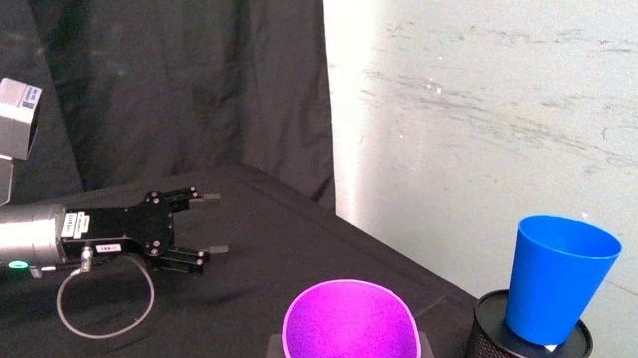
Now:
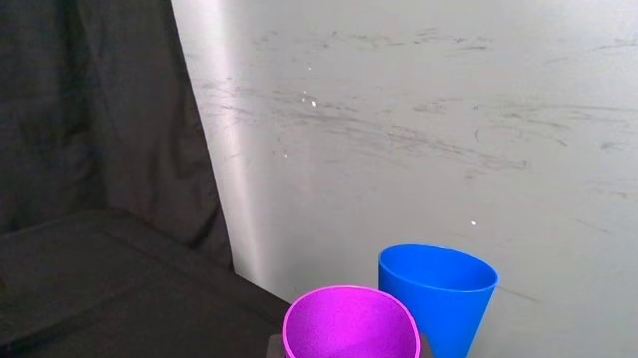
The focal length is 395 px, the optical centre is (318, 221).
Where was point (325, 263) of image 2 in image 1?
[424, 239]
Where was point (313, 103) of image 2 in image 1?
[438, 90]
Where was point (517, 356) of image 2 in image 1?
[608, 346]
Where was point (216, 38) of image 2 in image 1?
[351, 23]
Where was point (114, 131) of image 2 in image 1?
[258, 99]
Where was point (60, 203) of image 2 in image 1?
[209, 156]
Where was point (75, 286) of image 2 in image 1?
[233, 222]
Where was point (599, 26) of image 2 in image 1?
out of view
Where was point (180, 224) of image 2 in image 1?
[298, 187]
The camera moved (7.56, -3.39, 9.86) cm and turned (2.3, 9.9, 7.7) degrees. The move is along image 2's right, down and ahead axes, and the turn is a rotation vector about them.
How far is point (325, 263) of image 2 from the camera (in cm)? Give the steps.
Match in image 1: (424, 239)
Lens distortion: small
Without the rotation = (424, 239) rotated by (-2.3, -9.9, -7.7) degrees = (356, 245)
Shift in x = 356 - 325 = 31 px
Pixels from centre = 356 - 318 = 38 px
Depth = (focal length · move right - pixels from centre · move ahead) / shift = (395 · 7.56 - 38 · 9.86) / 31 = (2986.2 - 374.68) / 31 = 2611.52 / 31 = 84.2 cm
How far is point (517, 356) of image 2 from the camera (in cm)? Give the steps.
Match in image 1: (608, 346)
Lens distortion: small
Without the rotation = (608, 346) rotated by (-2.3, -9.9, -7.7) degrees = (530, 317)
Shift in y = 317 - 356 = -39 px
Pixels from centre = 317 - 221 = 96 px
Depth = (focal length · move down - pixels from centre · move ahead) / shift = (395 · (-3.39) - 96 · 9.86) / (-39) = (-1339.05 - 946.56) / (-39) = -2285.61 / (-39) = 58.6 cm
